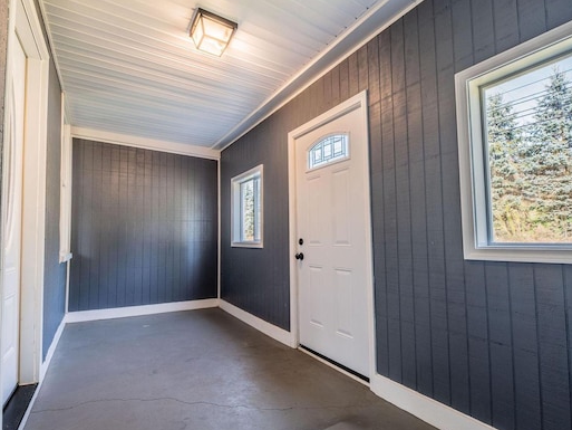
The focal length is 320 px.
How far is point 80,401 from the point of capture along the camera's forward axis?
2163 millimetres

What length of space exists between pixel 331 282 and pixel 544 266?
1.62 m

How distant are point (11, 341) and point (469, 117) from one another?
316cm

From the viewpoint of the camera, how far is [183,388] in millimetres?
2353

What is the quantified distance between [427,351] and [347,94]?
199 cm

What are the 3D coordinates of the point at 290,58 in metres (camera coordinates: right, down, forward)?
(0.04, -1.37, 2.80)

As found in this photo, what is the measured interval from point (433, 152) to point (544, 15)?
0.77m

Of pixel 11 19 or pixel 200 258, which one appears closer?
pixel 11 19

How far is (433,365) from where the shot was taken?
74.0 inches

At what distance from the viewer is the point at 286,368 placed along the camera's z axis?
272 cm

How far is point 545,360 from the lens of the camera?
1.42 metres

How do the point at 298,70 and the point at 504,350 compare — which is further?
the point at 298,70

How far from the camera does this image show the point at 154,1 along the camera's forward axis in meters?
2.12

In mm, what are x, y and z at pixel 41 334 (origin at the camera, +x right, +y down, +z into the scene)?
(-1823, 894, 2398)

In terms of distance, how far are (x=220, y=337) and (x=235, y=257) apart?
1368mm

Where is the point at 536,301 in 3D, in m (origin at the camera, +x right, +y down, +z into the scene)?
(1.17, 0.40, 1.45)

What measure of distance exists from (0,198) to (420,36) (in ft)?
7.89

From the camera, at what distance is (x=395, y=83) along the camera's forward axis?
219 centimetres

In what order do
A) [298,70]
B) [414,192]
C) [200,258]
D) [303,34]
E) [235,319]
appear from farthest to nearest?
[200,258] → [235,319] → [298,70] → [303,34] → [414,192]

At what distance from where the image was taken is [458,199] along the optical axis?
177 cm

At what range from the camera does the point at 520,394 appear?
1.49m

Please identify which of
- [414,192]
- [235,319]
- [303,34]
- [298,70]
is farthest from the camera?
[235,319]

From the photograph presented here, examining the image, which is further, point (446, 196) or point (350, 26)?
point (350, 26)
